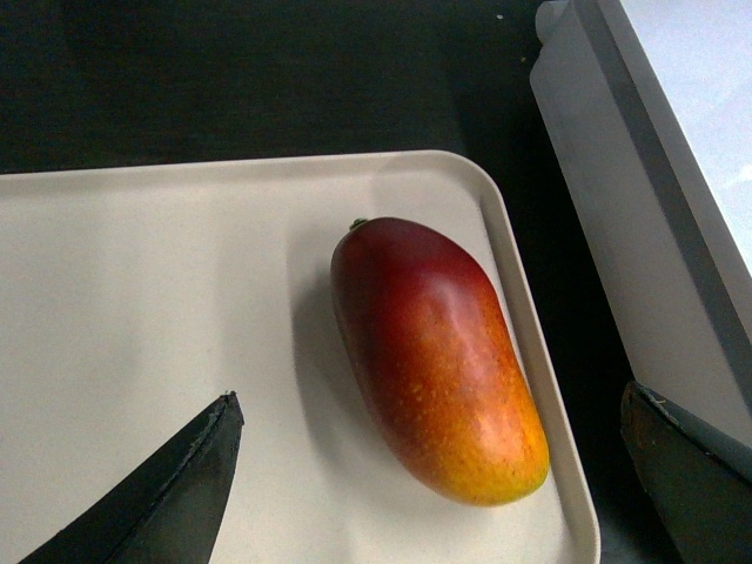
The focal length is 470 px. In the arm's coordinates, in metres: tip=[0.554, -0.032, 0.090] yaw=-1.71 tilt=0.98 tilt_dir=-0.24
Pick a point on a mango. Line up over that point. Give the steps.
Mango: at (436, 357)
Where the gripper would land: (392, 441)
Offset right in the picture ≈ 0.012 m
Offset up in the picture ≈ 0.024 m
Picture right, in the arm's axes = (cos(yaw), sin(yaw)) = (cos(-1.71), sin(-1.71)) = (-0.139, -0.990)
Picture up, in the arm's axes = (-sin(yaw), cos(yaw)) = (0.990, -0.139)
Move = offset right × picture right + offset up × picture up = 0.012 × (-0.139, -0.990) + 0.024 × (0.990, -0.139) = (0.022, -0.015) m
Goal = tip + move = (0.554, -0.032) + (0.022, -0.015) = (0.576, -0.047) m
Length of the move = √(0.022² + (-0.015)²) = 0.027 m
Lined up already (within 0.02 m)? 0.027 ≥ 0.02, so no
